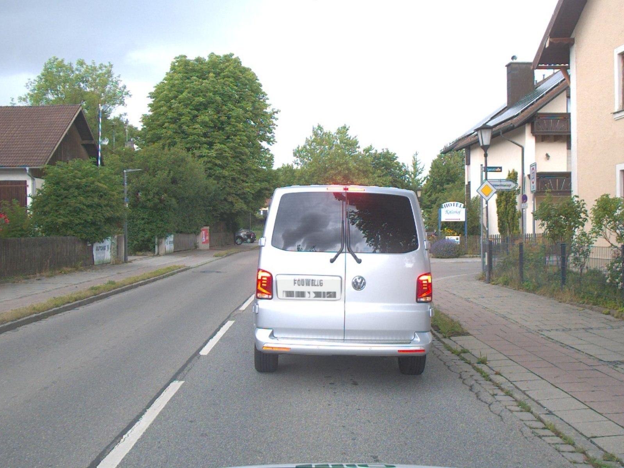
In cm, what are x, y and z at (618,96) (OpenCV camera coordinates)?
(779, -332, 1597)

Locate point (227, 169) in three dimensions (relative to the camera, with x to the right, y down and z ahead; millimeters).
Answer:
(-6132, -4468, 45741)

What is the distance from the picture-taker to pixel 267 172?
4834cm

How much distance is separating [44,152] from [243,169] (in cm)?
1485

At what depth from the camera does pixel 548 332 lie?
926 cm

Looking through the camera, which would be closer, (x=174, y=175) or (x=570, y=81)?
(x=570, y=81)

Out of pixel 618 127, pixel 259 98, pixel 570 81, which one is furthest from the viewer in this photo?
pixel 259 98

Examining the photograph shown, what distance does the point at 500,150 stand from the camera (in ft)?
129

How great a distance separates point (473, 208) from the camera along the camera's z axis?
41.7 meters

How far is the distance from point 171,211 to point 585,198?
23.2 m

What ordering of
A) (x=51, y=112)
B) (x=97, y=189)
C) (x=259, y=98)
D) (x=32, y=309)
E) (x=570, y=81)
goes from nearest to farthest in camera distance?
(x=32, y=309), (x=570, y=81), (x=97, y=189), (x=51, y=112), (x=259, y=98)

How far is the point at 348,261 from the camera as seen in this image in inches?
240

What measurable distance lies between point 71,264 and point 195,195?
18.4m

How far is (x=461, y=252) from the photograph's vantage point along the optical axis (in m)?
32.6

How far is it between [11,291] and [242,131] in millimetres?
33638

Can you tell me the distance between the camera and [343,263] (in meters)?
6.09

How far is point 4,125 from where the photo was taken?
38.9 metres

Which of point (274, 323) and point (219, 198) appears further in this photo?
point (219, 198)

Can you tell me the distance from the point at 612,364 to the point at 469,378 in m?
1.66

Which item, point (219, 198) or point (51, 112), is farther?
point (219, 198)

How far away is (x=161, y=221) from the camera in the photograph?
33.9 meters

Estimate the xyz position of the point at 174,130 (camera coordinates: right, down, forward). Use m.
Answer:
(-9.97, -7.15, 45.50)

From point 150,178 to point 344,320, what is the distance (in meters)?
28.7
